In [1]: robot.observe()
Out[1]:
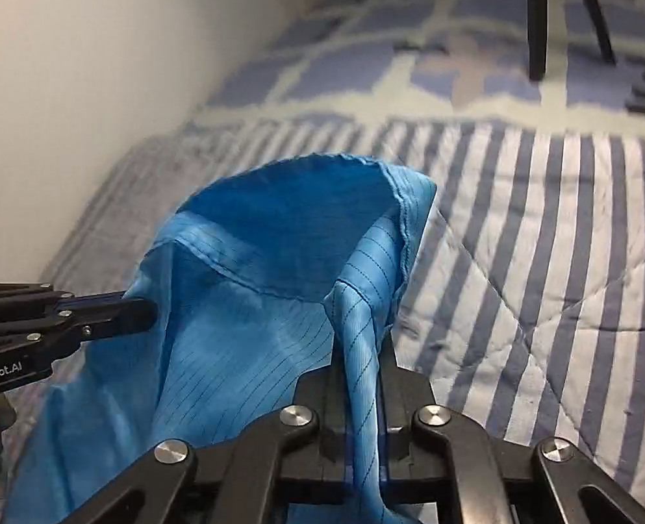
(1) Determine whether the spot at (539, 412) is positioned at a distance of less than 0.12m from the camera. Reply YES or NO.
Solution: NO
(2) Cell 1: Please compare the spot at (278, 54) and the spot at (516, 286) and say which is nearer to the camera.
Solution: That's the spot at (516, 286).
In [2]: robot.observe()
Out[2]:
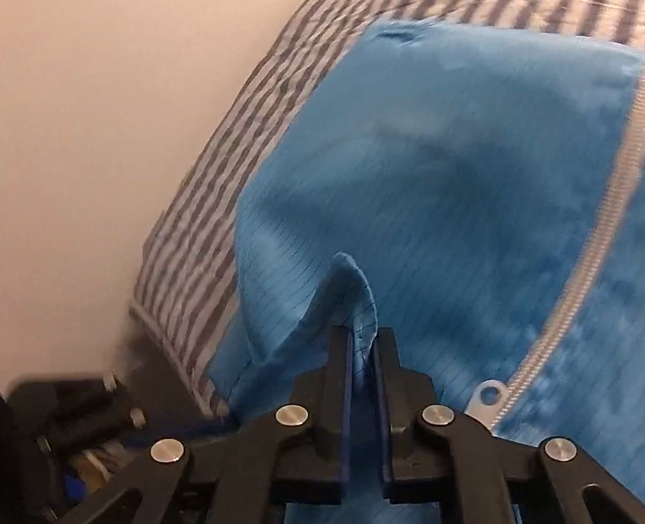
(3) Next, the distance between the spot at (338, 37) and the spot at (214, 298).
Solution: Straight line: 0.220m.
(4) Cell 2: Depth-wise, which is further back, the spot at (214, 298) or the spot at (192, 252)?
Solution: The farther one is the spot at (192, 252).
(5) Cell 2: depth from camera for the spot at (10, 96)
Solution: Estimated at 0.247m.
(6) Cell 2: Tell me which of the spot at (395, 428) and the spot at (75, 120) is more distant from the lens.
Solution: The spot at (75, 120), it's more distant.
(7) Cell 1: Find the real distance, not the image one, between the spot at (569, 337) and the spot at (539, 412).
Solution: Approximately 0.040m.
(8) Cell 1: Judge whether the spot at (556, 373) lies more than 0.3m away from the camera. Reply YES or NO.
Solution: NO
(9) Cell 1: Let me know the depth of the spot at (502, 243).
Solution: 0.209m, roughly.
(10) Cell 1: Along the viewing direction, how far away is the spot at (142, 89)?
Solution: 0.464m or so.
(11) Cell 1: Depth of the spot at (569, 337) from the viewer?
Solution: I'd say 0.165m.
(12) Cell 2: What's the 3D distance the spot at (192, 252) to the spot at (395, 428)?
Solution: approx 0.257m
